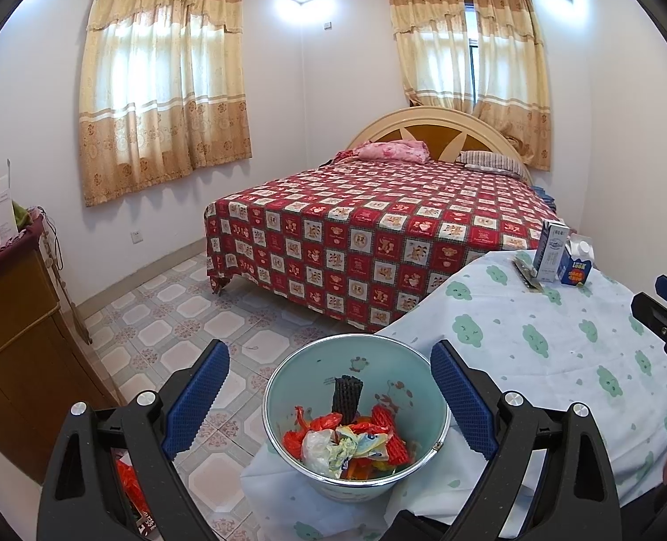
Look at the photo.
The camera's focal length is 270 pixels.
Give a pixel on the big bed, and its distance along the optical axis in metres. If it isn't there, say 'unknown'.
(373, 227), 0.86 m
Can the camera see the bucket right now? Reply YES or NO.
YES.
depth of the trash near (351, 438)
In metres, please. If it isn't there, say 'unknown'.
0.29 m.
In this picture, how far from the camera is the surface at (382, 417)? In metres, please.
0.39 m.
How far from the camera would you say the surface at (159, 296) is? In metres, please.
1.56 m.
